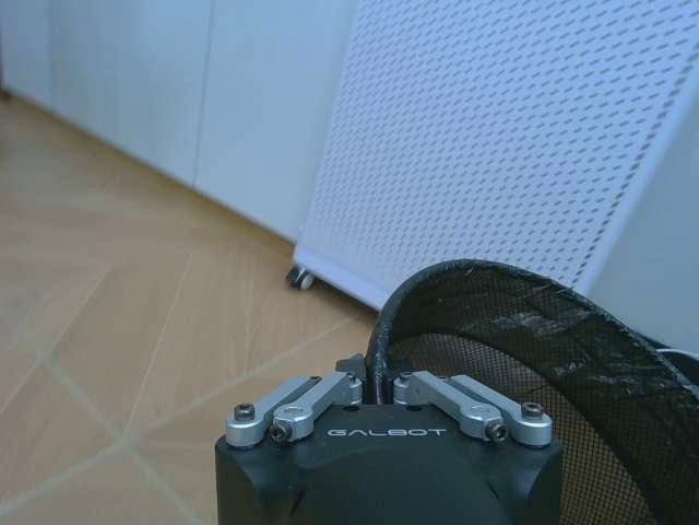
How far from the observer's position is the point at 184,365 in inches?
26.29

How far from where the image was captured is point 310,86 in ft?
2.963

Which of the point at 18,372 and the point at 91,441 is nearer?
the point at 91,441

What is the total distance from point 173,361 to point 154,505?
0.242m

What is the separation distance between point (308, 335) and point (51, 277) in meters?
0.482

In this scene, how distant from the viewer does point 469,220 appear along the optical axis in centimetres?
73.0

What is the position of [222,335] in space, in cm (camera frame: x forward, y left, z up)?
(75.9, 22.8, -11.7)

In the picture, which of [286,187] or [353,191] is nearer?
[353,191]

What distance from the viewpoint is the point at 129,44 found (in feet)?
3.950

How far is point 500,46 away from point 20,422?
823 millimetres

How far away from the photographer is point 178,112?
115.1cm

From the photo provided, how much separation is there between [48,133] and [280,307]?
1.274 meters

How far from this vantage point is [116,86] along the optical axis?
4.203ft

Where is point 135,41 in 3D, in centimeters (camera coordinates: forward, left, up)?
(118.3, 59.8, 63.3)

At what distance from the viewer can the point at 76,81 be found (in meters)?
1.397

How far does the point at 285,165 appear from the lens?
3.224 ft

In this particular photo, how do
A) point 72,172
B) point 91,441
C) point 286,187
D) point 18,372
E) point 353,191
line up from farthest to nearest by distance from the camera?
point 72,172
point 286,187
point 353,191
point 18,372
point 91,441
